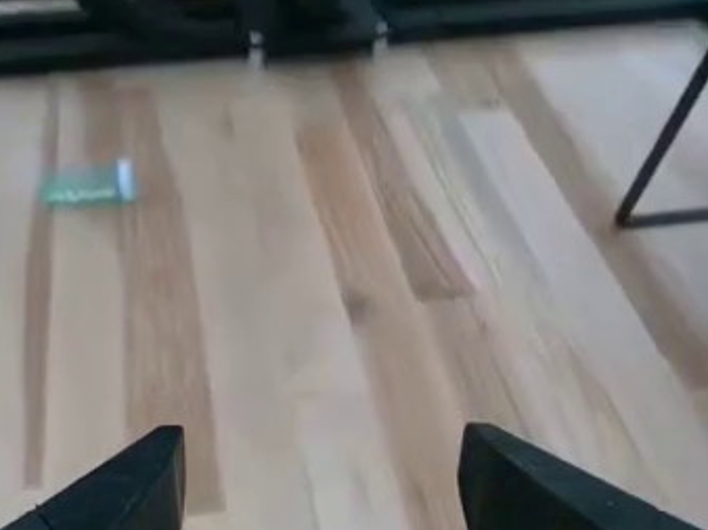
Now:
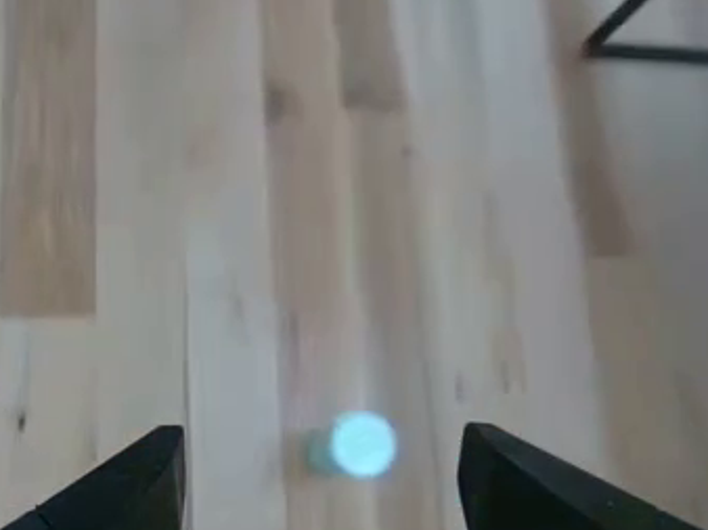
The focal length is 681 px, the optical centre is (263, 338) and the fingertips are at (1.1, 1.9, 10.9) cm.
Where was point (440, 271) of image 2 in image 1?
[548, 422]
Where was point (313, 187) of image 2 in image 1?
[406, 368]
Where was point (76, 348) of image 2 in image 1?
out of view
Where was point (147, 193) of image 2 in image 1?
[258, 396]
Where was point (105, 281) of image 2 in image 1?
[231, 479]
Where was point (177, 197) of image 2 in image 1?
[285, 396]
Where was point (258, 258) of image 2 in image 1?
[370, 437]
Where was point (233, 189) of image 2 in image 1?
[334, 381]
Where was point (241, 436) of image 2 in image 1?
out of view
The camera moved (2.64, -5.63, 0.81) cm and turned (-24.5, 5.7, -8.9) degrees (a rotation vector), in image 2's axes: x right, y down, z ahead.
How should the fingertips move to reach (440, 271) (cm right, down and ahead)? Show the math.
In image 1: (548, 422)
Lens distortion: small
With the camera's turn undone = (548, 422) rotated by (24.5, -5.7, 8.9) degrees = (484, 166)
Parallax in y = 166 − 271 = -105 px
Pixels from centre = 166 − 338 = -172 px
Depth = (focal length × move down − pixels from centre × move ahead) / parallax = (681 × (-5.63) − (-172) × 0.81) / (-105) = (-3834.03 − (-139.32)) / (-105) = -3694.71 / (-105) = 35.2 cm
Right of the camera = (x − centre x) × depth / focal length = (440 − 263) × 35.2 / 681 = 9.1 cm
Down from the camera = (y − centre y) × depth / focal length = (271 − 338) × 35.2 / 681 = -3.5 cm
Offset = (right, down, depth) − fingertips = (9.1, -3.5, 35.2) − (1.1, 1.9, 10.9) = (8.0, -5.4, 24.3) cm
Between the fingers? no
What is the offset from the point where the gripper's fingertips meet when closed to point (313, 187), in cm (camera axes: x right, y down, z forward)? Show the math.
In image 1: (406, 368)
Lens distortion: small
With the camera's turn undone = (406, 368) rotated by (24.5, -5.7, 8.9) degrees = (360, 85)
Parallax in y = 85 − 187 = -102 px
Pixels from centre = 85 − 338 = -253 px
Depth = (focal length × move down − pixels from centre × move ahead) / parallax = (681 × (-5.63) − (-253) × 0.81) / (-102) = (-3834.03 − (-204.93)) / (-102) = -3629.1 / (-102) = 35.6 cm
Right of the camera = (x − centre x) × depth / focal length = (313 − 263) × 35.6 / 681 = 2.6 cm
Down from the camera = (y − centre y) × depth / focal length = (187 − 338) × 35.6 / 681 = -7.9 cm
Offset = (right, down, depth) − fingertips = (2.6, -7.9, 35.6) − (1.1, 1.9, 10.9) = (1.5, -9.8, 24.7) cm
Between the fingers? no
